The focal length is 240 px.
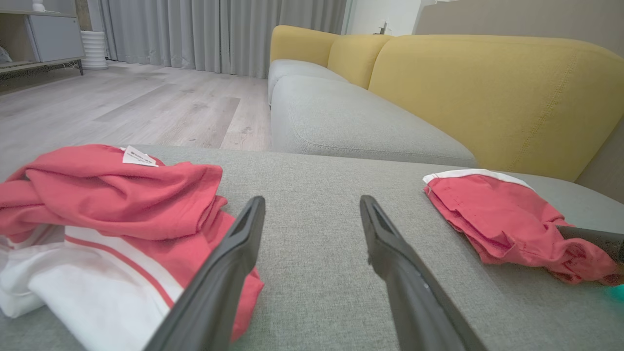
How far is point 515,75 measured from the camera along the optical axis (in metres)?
0.636

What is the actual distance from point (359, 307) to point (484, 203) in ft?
0.620

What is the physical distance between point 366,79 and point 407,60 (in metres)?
0.451

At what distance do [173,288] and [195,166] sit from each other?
0.100m

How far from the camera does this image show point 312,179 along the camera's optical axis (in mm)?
315

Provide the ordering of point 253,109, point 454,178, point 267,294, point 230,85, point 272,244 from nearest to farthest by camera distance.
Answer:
1. point 267,294
2. point 272,244
3. point 454,178
4. point 253,109
5. point 230,85

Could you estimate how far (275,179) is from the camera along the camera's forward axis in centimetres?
29.9

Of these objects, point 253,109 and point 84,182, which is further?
point 253,109

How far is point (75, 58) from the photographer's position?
6.275 ft

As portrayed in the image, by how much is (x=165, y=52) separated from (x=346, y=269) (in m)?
3.787

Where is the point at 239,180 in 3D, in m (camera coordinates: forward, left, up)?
(0.287, 0.088, 0.008)

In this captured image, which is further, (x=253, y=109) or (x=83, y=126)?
(x=253, y=109)

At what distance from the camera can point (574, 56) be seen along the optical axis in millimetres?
533

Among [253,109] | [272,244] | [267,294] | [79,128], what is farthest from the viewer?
[253,109]

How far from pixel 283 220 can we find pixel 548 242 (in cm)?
23.2

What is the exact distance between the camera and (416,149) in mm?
627

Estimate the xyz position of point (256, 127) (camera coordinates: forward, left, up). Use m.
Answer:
(1.543, 0.363, 0.380)

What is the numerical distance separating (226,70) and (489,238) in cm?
364.4

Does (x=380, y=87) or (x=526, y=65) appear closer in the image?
(x=526, y=65)

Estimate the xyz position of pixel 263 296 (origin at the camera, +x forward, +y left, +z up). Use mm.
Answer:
(162, 33, -76)

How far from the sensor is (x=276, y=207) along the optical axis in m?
0.248

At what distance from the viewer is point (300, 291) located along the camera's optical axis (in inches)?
6.68

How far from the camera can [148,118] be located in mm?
1412
